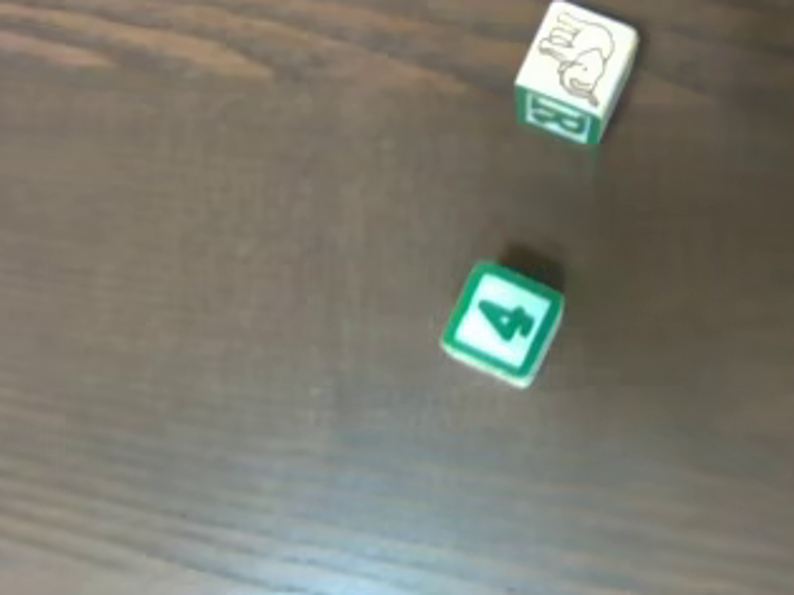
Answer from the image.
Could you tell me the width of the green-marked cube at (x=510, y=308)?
around 32 millimeters
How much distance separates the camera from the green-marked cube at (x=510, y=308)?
around 251 millimeters
